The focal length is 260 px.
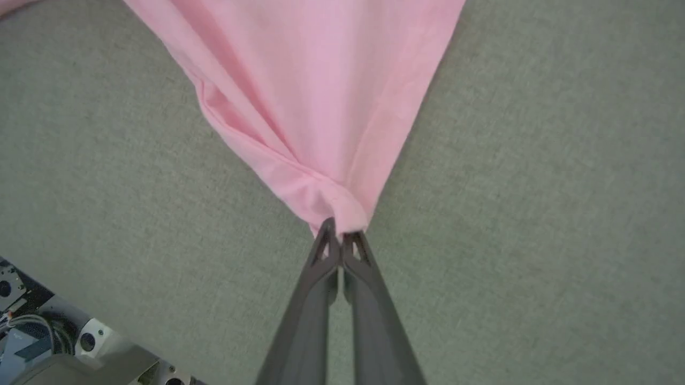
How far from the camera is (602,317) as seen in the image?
131 mm

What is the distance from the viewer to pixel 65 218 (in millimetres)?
144

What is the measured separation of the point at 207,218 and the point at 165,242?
0.028m

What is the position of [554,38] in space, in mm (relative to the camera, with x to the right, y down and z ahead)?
(110, -79, 132)

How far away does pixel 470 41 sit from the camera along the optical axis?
0.131 m

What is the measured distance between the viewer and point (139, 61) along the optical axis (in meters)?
0.132

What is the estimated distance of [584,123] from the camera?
0.131m

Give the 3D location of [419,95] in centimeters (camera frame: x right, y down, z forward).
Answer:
(3.7, -4.5, 12.5)

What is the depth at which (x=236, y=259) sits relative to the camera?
0.456 ft

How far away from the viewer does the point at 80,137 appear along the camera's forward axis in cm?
13.8

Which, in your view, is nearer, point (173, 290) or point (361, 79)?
point (361, 79)

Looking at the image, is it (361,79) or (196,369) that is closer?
(361,79)

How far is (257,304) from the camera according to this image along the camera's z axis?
141 mm

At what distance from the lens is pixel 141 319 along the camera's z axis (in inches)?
5.74

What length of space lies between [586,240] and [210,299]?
19.8cm

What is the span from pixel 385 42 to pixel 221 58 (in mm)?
77

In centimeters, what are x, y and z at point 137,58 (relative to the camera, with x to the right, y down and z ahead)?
(-10.4, -6.8, 13.2)

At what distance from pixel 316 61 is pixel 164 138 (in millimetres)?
87

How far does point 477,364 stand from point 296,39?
0.186 meters

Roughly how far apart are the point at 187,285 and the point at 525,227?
0.585 ft
